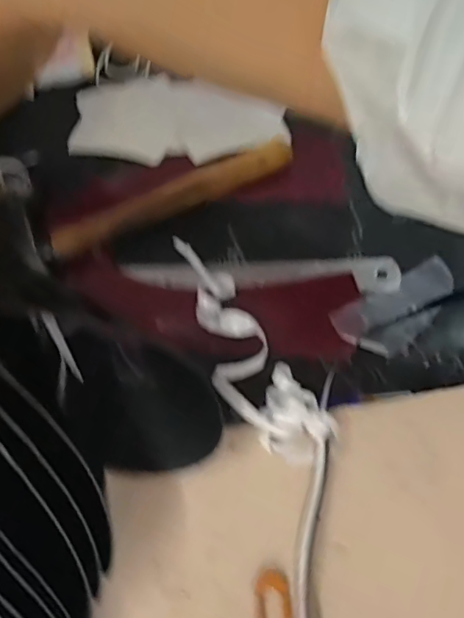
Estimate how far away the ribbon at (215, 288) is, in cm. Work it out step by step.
Edges: (173, 238), (319, 443)
True span ≈ 17.9 cm
Span in pixels = √((319 - 173)² + (443 - 238)²) = 252 px
Focal length ≈ 530 px
Depth = focal length · true span / span in pixels = 530 · 17.9 / 252 = 37.6 cm
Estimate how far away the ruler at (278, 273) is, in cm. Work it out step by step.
Edges: (123, 275), (400, 275)
True span ≈ 21.5 cm
Span in pixels = 400 - 123 = 277 px
Depth = focal length · true span / span in pixels = 530 · 21.5 / 277 = 41.1 cm
